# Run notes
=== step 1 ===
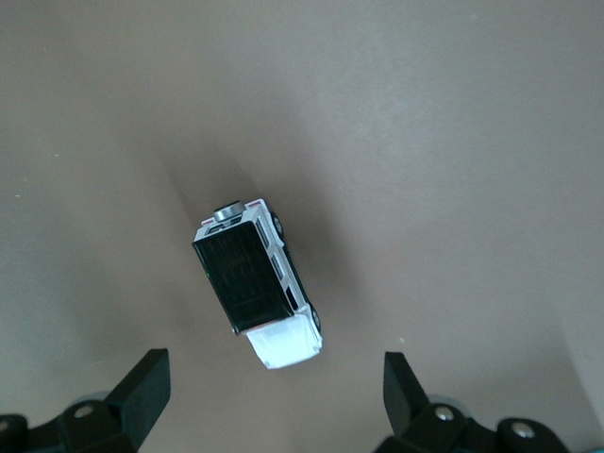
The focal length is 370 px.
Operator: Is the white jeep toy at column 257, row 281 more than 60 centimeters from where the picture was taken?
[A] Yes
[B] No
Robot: B
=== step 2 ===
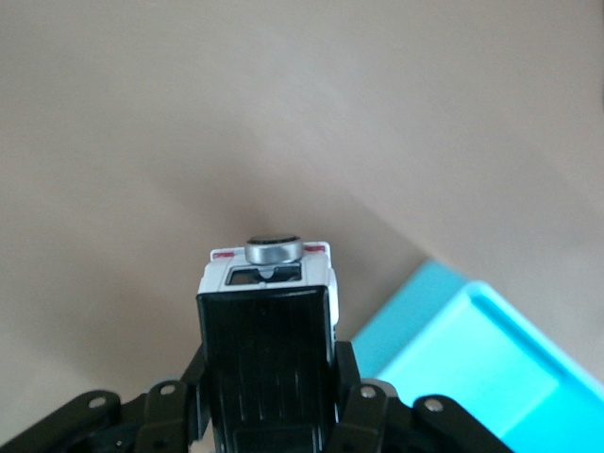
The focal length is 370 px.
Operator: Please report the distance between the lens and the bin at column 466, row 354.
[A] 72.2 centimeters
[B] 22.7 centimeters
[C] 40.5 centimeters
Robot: C
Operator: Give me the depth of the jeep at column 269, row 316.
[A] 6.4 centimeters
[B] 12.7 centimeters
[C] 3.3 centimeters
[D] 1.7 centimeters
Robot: B
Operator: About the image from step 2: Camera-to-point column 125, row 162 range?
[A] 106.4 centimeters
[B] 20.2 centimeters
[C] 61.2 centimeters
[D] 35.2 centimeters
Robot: D
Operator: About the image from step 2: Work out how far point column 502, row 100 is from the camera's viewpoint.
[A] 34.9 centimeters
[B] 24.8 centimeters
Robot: A
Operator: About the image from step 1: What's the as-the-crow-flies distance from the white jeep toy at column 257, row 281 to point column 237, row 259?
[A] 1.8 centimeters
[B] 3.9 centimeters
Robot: A
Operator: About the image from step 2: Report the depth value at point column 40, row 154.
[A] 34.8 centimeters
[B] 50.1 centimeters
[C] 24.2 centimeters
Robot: A
